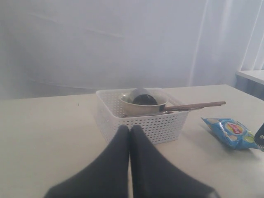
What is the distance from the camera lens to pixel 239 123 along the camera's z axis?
0.608m

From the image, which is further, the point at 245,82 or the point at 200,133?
the point at 245,82

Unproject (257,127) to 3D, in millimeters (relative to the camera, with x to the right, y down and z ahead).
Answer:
(422, 127, 685)

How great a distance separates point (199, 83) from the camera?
4.108ft

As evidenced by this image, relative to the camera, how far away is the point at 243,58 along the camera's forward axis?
135.1 cm

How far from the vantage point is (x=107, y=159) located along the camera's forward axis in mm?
78

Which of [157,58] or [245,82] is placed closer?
[157,58]

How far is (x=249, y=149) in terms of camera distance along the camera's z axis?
557mm

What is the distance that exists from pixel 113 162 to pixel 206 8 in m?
1.118

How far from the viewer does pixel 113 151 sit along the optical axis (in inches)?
3.31

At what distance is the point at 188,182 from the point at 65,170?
381 mm

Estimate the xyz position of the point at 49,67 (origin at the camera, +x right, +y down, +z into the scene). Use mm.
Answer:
(-323, -87, 804)

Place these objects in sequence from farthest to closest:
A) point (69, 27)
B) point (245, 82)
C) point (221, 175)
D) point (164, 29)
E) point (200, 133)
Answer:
1. point (245, 82)
2. point (164, 29)
3. point (69, 27)
4. point (200, 133)
5. point (221, 175)

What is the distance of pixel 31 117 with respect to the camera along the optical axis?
0.547 m

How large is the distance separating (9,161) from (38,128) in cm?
11.7

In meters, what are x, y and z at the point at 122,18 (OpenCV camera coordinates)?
(-0.038, -0.299, 0.852)

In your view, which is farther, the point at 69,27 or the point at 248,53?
the point at 248,53

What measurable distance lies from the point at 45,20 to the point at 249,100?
3.007 ft

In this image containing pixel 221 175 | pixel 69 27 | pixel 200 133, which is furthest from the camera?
pixel 69 27

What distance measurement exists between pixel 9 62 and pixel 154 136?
583 millimetres

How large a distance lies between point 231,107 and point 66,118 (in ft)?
2.094

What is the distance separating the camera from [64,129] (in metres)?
0.515

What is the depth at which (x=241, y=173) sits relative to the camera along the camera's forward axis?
45.8cm
